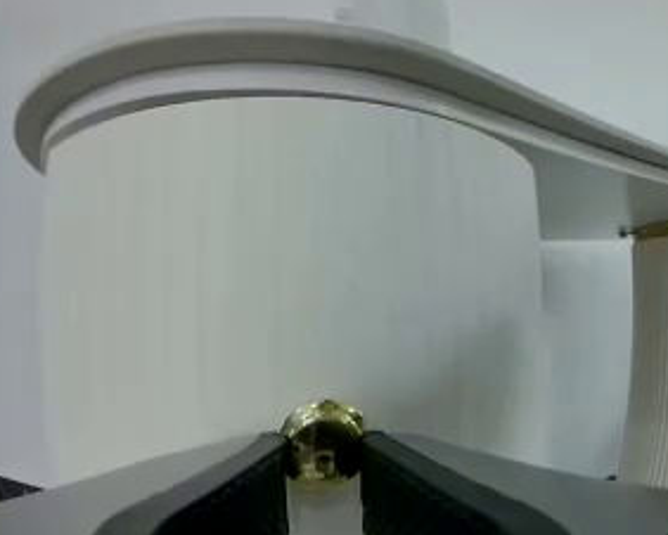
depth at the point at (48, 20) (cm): 72.9
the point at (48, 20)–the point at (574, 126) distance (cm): 127.8
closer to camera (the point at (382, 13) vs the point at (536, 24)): point at (382, 13)
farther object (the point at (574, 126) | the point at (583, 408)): point at (583, 408)
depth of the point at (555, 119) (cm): 17.8
